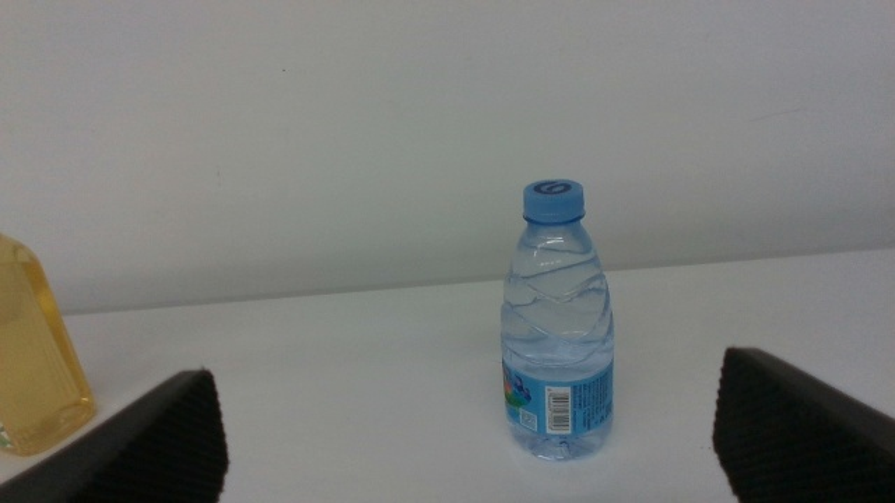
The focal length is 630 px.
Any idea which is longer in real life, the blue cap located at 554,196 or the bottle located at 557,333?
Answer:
bottle
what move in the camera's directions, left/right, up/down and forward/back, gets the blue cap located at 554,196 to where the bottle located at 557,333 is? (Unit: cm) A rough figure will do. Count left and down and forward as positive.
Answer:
[-1, 7, 2]
